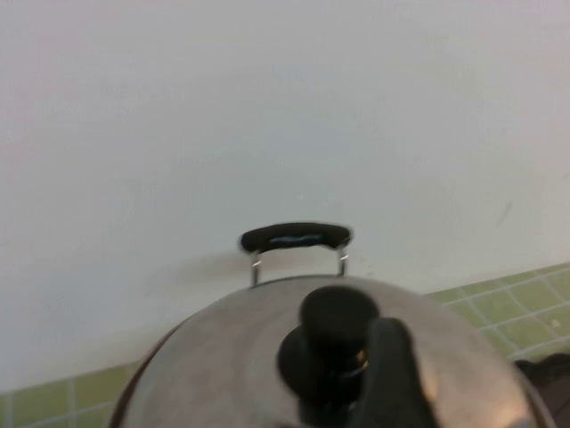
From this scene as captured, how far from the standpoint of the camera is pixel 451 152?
0.49 meters

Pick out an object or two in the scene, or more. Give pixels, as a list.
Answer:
- lid [232,366]

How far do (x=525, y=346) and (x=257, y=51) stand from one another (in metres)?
0.40

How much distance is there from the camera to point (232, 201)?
0.45 m

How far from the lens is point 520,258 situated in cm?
60.2

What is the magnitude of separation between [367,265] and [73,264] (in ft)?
0.90

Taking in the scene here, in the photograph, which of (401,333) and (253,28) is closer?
(401,333)

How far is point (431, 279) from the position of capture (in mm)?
583

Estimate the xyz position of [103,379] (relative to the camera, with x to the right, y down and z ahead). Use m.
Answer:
(-0.170, 0.151, 0.519)

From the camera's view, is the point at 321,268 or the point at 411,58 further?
the point at 321,268

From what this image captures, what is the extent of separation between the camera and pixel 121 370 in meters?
0.53

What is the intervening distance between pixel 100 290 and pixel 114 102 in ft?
0.58

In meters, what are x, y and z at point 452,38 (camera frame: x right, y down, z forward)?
(0.132, -0.141, 0.417)

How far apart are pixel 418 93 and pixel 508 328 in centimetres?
28.4

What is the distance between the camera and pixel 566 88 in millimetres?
484

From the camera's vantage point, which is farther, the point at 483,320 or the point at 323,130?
the point at 483,320

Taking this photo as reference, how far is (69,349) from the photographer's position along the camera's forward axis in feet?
1.64

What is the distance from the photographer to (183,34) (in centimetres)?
35.7
